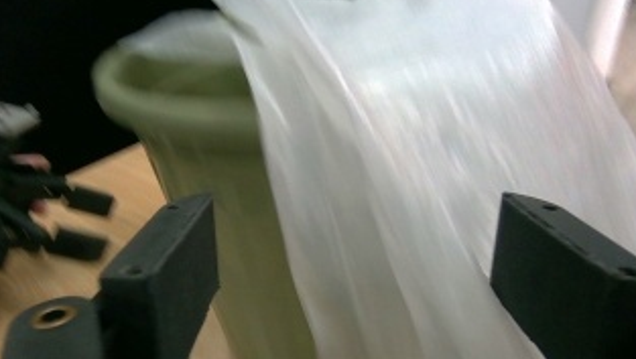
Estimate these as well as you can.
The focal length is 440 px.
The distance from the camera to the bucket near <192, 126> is six inches.
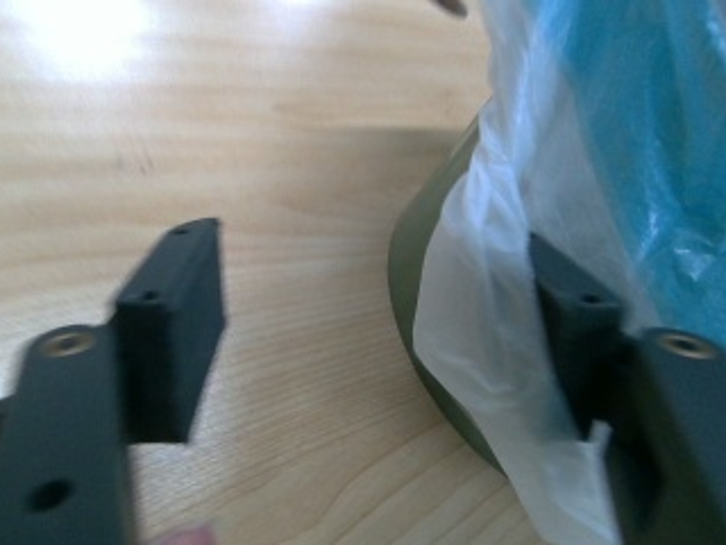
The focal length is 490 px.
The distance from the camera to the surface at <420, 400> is seven inches.
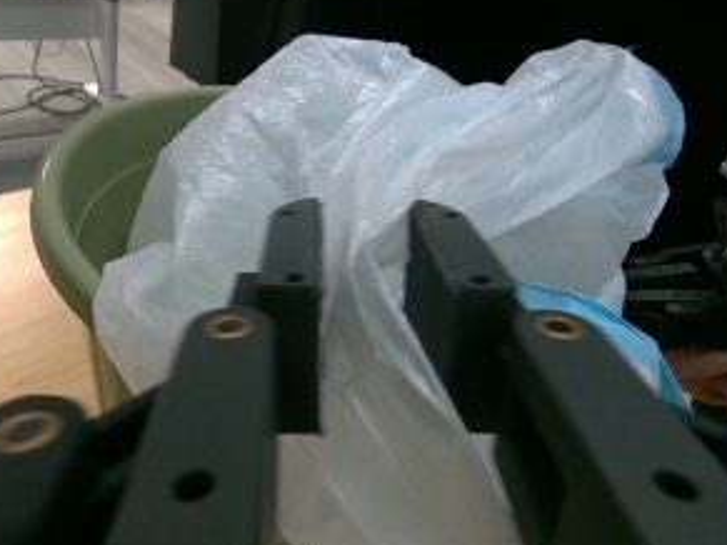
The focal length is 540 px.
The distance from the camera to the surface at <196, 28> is seventy-two inches.
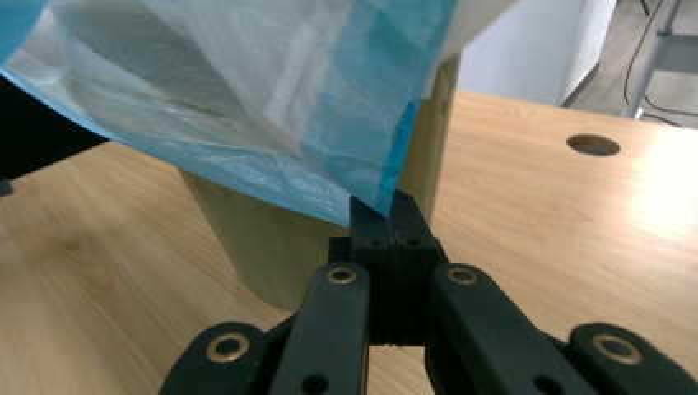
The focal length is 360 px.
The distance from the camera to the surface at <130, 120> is five inches.
